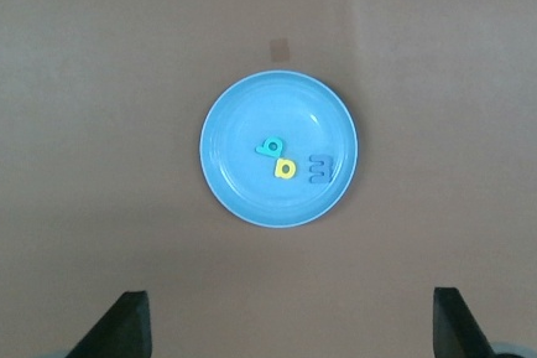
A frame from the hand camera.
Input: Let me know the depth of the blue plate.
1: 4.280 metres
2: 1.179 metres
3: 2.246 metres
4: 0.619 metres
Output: 4
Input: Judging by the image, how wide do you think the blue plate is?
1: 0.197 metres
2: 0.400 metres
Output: 1
